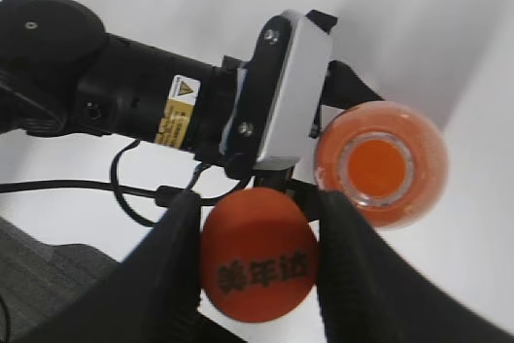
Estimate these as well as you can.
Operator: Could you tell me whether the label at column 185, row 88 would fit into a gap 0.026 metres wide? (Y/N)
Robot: Y
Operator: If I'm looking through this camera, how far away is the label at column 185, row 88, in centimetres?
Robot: 27.0 centimetres
